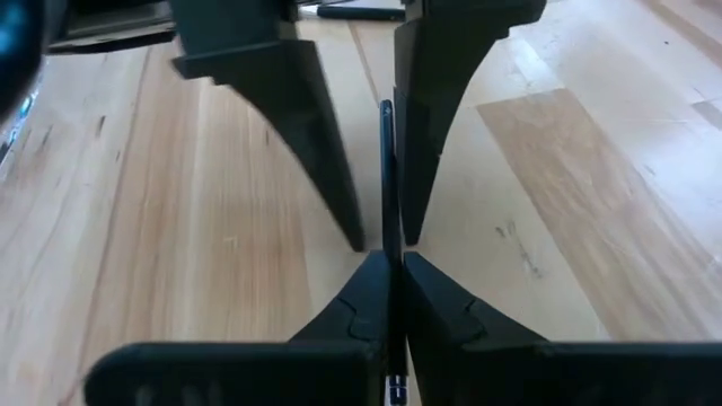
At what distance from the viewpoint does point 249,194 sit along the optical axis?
0.490ft

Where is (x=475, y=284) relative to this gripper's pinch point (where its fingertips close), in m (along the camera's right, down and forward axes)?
(0.027, 0.007, 0.011)

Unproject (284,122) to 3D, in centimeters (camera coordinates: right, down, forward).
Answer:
(-2.2, -2.4, 10.3)

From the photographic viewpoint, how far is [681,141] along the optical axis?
0.15m

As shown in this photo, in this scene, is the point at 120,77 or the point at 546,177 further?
the point at 120,77

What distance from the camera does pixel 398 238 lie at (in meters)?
0.12

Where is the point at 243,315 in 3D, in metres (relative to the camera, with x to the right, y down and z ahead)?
(-0.040, 0.036, 0.120)

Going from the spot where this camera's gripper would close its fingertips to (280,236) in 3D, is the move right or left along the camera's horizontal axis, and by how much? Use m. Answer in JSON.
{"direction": "left", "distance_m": 0.041}

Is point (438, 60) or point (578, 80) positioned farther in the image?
point (578, 80)

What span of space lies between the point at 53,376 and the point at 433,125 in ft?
0.46

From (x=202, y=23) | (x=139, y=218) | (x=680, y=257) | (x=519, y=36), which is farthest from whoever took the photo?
(x=519, y=36)

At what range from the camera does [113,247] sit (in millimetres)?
139

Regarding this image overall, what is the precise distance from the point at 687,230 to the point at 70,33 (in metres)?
0.20

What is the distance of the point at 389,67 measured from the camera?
0.19 metres

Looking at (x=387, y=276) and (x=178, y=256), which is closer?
(x=387, y=276)

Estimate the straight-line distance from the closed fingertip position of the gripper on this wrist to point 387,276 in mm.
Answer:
23

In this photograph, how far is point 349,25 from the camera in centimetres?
21.7

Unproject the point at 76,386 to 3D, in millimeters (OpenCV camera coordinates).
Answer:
(-88, 55, 111)

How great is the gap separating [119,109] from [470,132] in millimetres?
177

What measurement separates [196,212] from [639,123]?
0.622 ft

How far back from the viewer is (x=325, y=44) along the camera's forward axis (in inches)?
8.17

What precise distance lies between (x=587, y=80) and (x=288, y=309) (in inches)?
6.73

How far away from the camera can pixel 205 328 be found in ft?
0.39

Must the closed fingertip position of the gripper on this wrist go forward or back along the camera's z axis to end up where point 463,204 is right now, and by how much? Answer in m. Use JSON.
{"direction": "forward", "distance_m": 0.029}

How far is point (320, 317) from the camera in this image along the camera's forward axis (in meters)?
0.07

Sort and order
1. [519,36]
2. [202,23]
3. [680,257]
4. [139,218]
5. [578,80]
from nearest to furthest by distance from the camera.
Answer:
[202,23] < [680,257] < [139,218] < [578,80] < [519,36]
